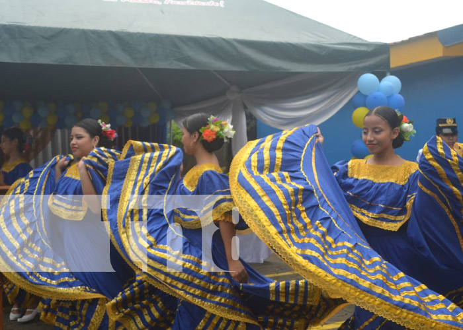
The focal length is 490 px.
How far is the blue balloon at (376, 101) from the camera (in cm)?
460.7
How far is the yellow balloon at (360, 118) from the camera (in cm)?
484.8
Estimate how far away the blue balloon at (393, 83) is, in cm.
482.8
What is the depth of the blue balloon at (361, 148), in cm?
486.7
